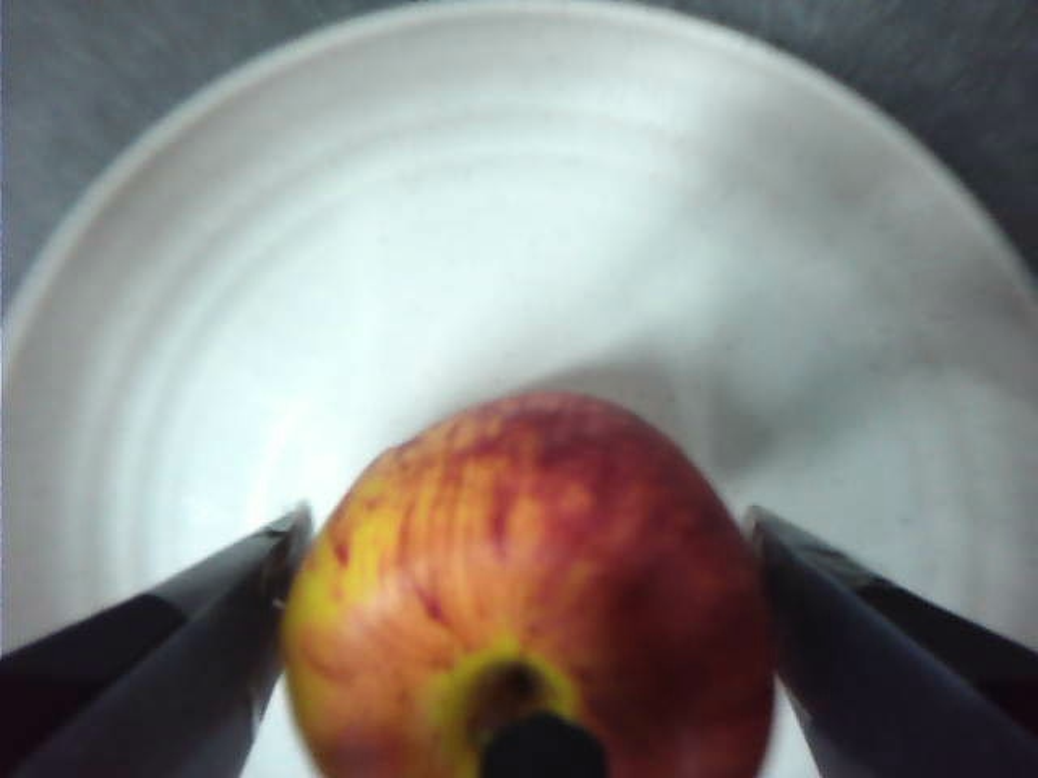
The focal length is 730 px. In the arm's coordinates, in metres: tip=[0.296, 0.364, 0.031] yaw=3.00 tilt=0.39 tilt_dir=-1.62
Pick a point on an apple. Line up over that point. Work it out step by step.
Apple: pixel (536, 585)
Where the gripper would land: (531, 528)
Error right in the image ≈ 0.002 m
Error up in the image ≈ 0.003 m
Image right, in the arm's axes = (cos(yaw), sin(yaw)) = (cos(3.00), sin(3.00)) = (-0.990, 0.141)
Image up, in the arm's axes = (-sin(yaw), cos(yaw)) = (-0.141, -0.990)
Move = error right × image right + error up × image up = 0.002 × (-0.990, 0.141) + 0.003 × (-0.141, -0.990) = (-0.002, -0.003) m
Target = tip + move = (0.296, 0.364) + (-0.002, -0.003) = (0.294, 0.361) m
Length of the move = √((-0.002)² + (-0.003)²) = 0.004 m
Lined up before the move (within 0.02 m)? 0.004 < 0.02, so yes
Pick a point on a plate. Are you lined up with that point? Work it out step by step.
Plate: pixel (244, 245)
Where the gripper would land: (531, 528)
Error right in the image ≈ -0.055 m
Error up in the image ≈ 0.052 m
Image right, in the arm's axes = (cos(yaw), sin(yaw)) = (cos(3.00), sin(3.00)) = (-0.990, 0.141)
Image up, in the arm's axes = (-sin(yaw), cos(yaw)) = (-0.141, -0.990)
Move = error right × image right + error up × image up = -0.055 × (-0.990, 0.141) + 0.052 × (-0.141, -0.990) = (0.047, -0.059) m
Target = tip + move = (0.296, 0.364) + (0.047, -0.059) = (0.343, 0.305) m
Length of the move = √(0.047² + (-0.059)²) = 0.075 m
Lined up (within 0.02 m)? 0.075 ≥ 0.02, so no
